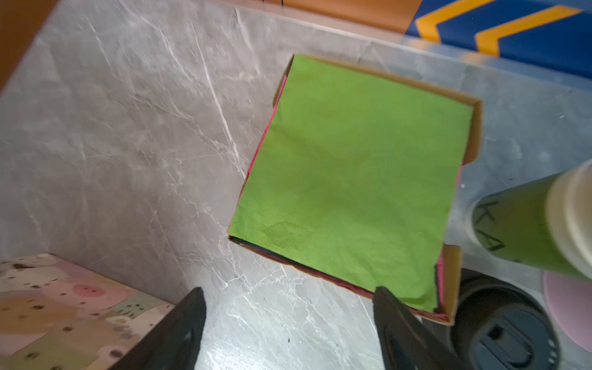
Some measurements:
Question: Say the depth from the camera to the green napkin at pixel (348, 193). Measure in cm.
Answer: 21.6 cm

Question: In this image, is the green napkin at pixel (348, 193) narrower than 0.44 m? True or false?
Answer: true

